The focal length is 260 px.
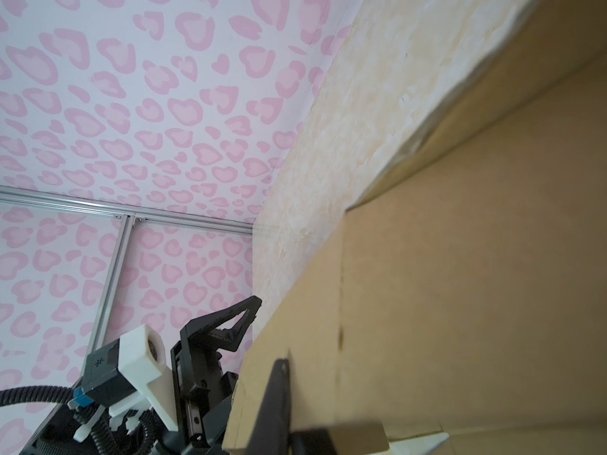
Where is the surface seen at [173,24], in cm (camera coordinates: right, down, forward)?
(-21.8, -31.9, 41.5)

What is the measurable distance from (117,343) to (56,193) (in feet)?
2.637

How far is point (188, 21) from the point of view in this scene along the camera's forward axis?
0.413m

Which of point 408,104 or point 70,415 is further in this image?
point 408,104

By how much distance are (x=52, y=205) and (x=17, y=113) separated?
0.930 ft

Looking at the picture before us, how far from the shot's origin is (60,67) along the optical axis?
0.448 m

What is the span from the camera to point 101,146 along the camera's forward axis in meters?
0.594

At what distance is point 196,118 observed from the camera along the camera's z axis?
562 mm

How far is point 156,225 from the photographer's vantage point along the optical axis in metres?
0.820

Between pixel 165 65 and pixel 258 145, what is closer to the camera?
pixel 165 65

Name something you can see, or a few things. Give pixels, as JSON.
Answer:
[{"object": "raised panel", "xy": [497, 276]}]

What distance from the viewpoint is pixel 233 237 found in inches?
36.17

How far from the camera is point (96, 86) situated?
18.96 inches

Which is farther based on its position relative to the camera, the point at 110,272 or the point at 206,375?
the point at 110,272

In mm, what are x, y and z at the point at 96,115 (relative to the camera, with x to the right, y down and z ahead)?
(-452, -230, 529)

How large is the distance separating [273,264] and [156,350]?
0.425 metres

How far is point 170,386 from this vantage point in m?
0.223

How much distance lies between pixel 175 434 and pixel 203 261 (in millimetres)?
668
